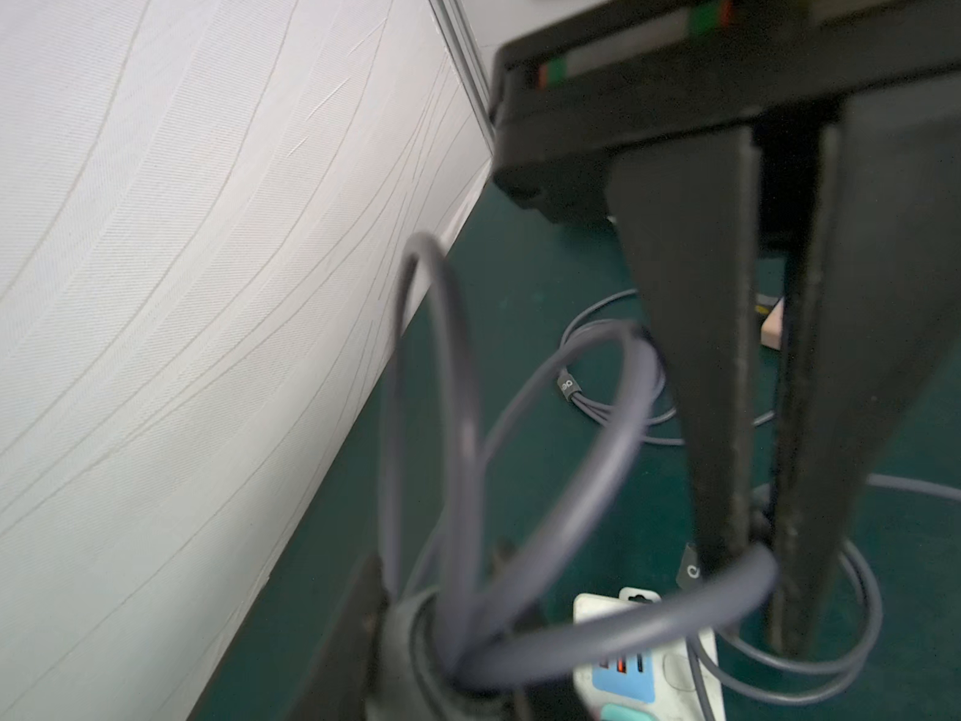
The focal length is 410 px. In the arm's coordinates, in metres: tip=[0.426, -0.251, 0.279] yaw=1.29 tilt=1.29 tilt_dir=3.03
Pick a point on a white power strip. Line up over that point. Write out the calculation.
White power strip: at (640, 686)
Spot straight below the gripper: (420, 574)
Gap right in the picture ≈ 0.008 m
Gap up in the picture ≈ 0.001 m
Picture right, in the arm's axes = (cos(yaw), sin(yaw)) = (cos(1.29), sin(1.29)) = (0.277, 0.961)
Picture up, in the arm's axes = (-sin(yaw), cos(yaw)) = (-0.961, 0.277)
Move = gap right × picture right + gap up × picture up = 0.008 × (0.277, 0.961) + 0.001 × (-0.961, 0.277) = (0.001, 0.008) m
Goal = tip + move = (0.426, -0.251) + (0.001, 0.008) = (0.427, -0.243) m
Length of the move = √(0.001² + 0.008²) = 0.008 m
Lined up to begin with (within 0.02 m)? 0.008 < 0.02, so yes
